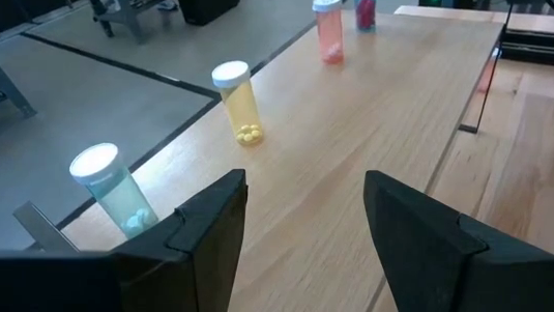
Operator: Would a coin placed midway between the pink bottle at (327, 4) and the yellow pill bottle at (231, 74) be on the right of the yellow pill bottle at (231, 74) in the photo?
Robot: yes
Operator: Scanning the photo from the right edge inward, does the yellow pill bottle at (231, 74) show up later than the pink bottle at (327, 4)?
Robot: yes
